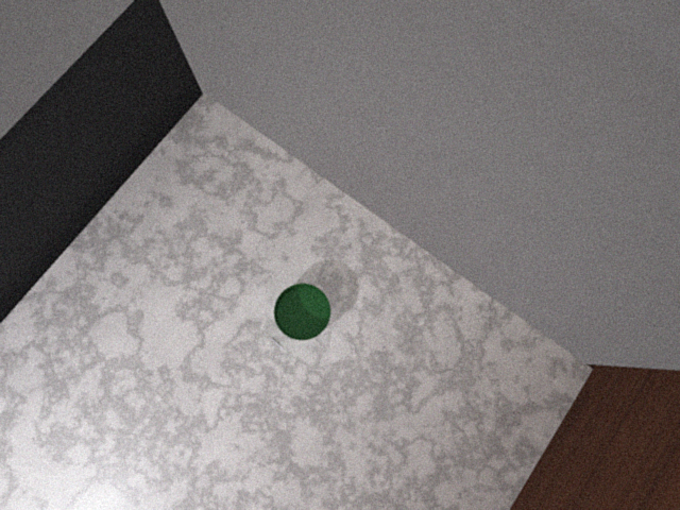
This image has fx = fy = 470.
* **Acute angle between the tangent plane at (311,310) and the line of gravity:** 90°
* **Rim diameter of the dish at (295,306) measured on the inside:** 111 millimeters
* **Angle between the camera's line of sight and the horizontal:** 79°
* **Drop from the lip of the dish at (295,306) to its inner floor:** 38 millimeters
